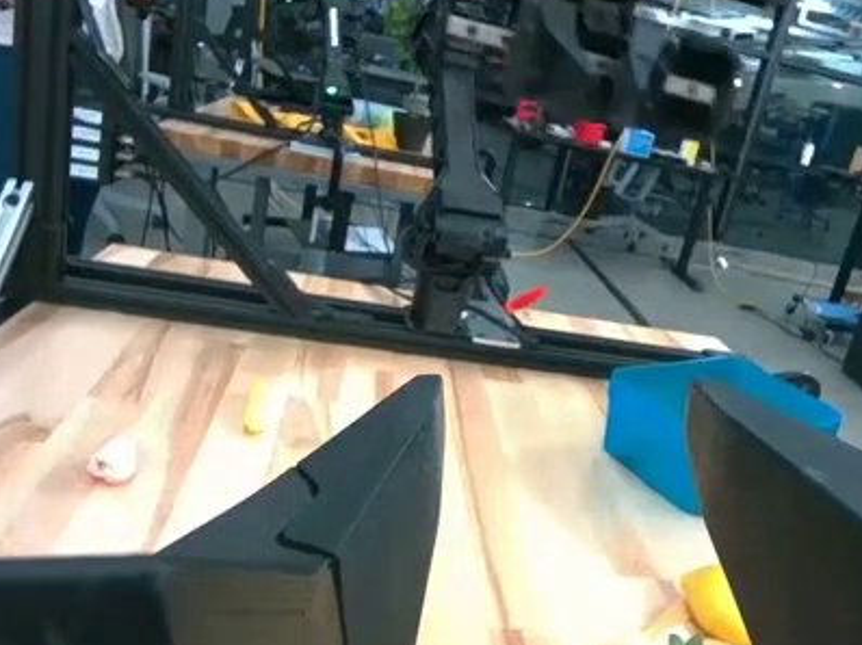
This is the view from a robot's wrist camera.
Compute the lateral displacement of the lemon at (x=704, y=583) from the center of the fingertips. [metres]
0.101 metres to the right
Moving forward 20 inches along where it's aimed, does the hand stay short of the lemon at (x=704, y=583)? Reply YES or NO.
NO
